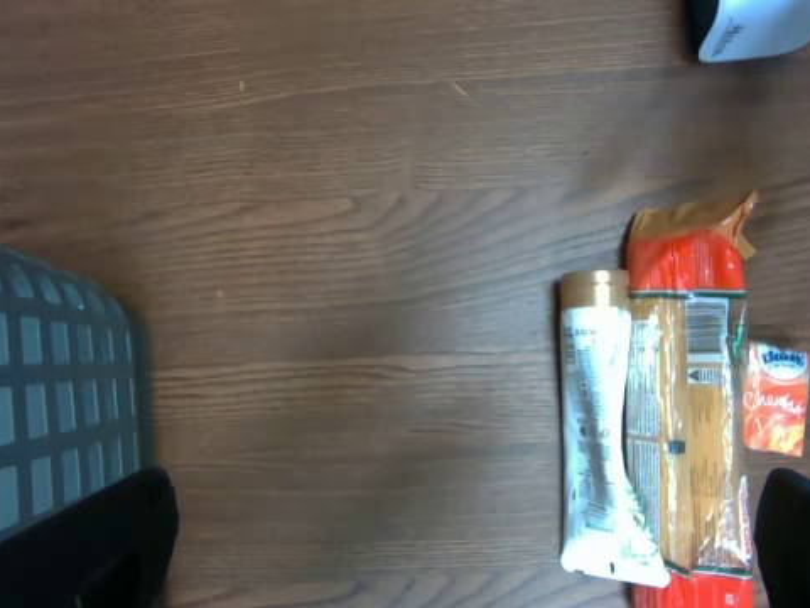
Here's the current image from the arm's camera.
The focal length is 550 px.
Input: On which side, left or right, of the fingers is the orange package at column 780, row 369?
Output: right
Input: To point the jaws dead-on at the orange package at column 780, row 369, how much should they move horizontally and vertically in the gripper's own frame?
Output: 8.8 in to the right and 5.3 in down
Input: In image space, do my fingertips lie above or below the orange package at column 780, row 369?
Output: below
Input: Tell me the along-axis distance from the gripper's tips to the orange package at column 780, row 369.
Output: approximately 9.9 in
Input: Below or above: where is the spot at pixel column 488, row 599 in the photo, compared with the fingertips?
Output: below
